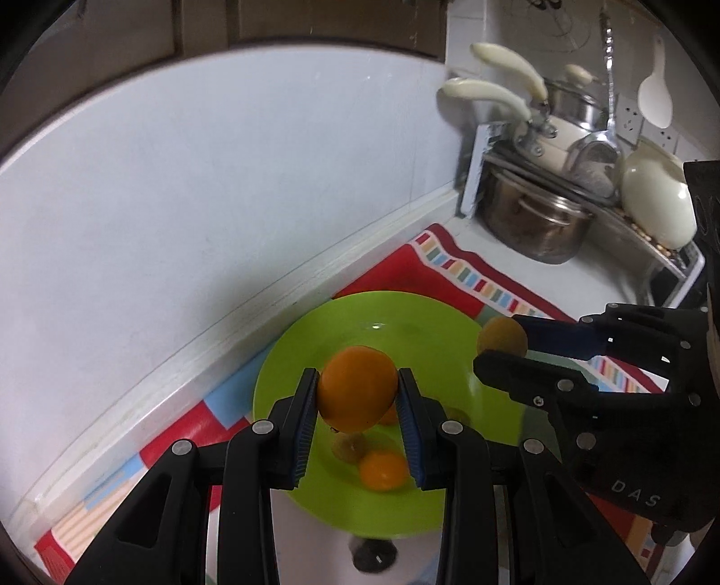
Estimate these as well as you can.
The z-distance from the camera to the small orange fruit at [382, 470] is 0.155 m.
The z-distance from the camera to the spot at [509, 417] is 0.186 m.
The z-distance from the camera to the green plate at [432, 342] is 0.248 m.
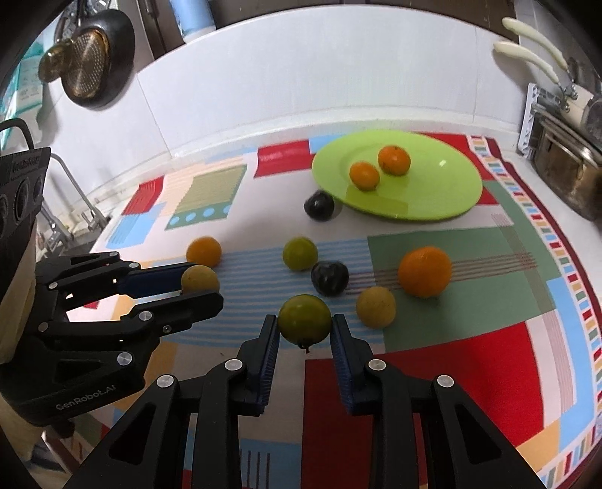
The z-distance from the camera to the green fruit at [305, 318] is 0.102 m.
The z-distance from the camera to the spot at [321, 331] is 0.104 m.
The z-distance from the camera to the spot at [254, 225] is 0.247 m.
